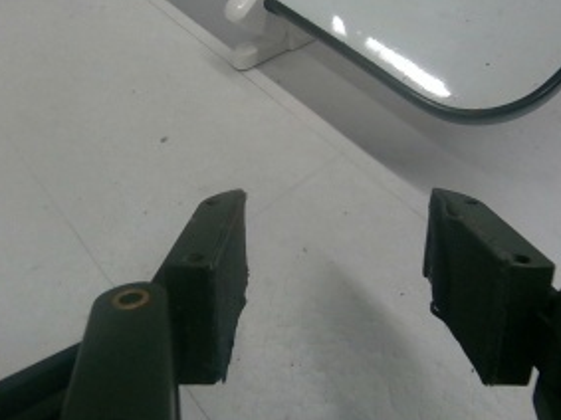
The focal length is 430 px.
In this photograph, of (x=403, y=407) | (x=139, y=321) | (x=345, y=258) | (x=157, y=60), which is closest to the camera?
(x=139, y=321)

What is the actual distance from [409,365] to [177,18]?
0.19 metres

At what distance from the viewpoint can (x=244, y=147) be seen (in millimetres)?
167

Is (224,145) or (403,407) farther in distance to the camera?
(224,145)

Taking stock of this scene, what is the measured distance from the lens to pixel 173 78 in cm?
18.9

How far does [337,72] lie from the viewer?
0.629ft

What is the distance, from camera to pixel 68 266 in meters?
0.14

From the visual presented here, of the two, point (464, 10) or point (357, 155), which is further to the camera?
point (357, 155)

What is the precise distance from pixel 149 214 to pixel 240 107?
60 millimetres

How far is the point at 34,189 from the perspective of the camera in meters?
0.16

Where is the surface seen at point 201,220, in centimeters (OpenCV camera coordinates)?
(-1.6, 0.2, 8.8)

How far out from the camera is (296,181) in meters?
0.16

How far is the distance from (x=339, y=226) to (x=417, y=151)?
0.156 feet

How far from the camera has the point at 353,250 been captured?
142mm

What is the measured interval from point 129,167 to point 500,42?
0.13 m

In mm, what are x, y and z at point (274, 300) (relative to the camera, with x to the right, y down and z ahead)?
(-2, 28, 133)

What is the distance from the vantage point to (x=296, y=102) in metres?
0.18

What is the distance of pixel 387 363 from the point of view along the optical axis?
122 millimetres

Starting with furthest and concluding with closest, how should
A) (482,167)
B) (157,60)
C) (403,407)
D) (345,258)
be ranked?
1. (157,60)
2. (482,167)
3. (345,258)
4. (403,407)

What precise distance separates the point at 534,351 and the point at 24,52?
0.23m

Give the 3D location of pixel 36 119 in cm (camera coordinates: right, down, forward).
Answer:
(-9.8, -3.6, 17.5)

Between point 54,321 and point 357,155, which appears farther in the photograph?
point 357,155
